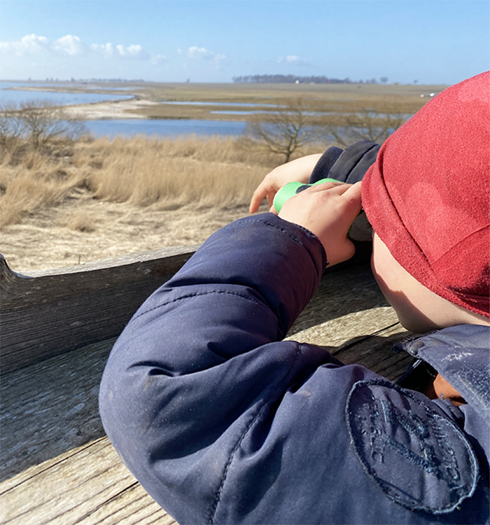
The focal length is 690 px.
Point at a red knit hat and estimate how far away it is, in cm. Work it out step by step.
Location: (439, 195)
Edges: (437, 294), (442, 92)
Span in pixels = sqrt((442 - 437)**2 + (294 - 92)**2) = 202 px
True span ~ 17.0 cm
Depth = focal length * true span / span in pixels = 690 * 17.0 / 202 = 58.1 cm
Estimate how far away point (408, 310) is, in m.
0.60
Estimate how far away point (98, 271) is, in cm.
60.6
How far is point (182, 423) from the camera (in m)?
0.57
